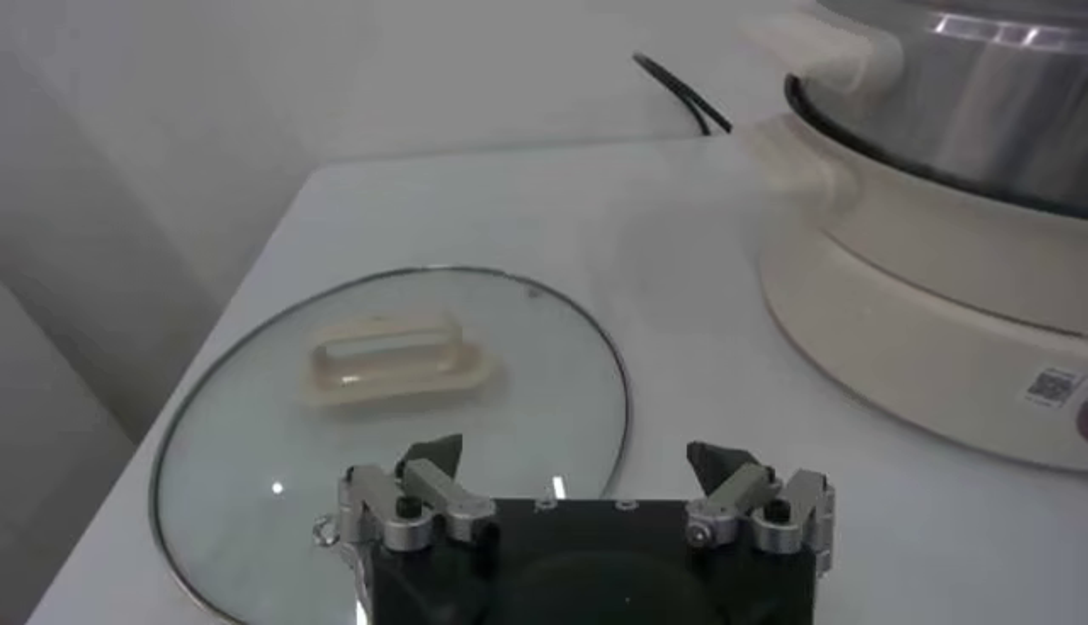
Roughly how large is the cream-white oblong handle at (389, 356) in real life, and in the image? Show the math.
Real size ≈ 9.7 cm
Edges: (308, 366), (477, 346)
Size in the image = √((477 − 308)² + (366 − 346)²) = 170 px
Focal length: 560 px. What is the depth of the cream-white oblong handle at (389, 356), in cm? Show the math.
Distance = focal length × real size / size in the image = 560 × 9.7 / 170 = 32.0 cm
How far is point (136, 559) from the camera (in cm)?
28.3
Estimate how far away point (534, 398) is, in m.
0.349
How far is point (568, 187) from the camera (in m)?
0.566
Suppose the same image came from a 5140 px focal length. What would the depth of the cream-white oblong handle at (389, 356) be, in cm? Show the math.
Distance = focal length × real size / size in the image = 5140 × 9.7 / 170 = 293.3 cm
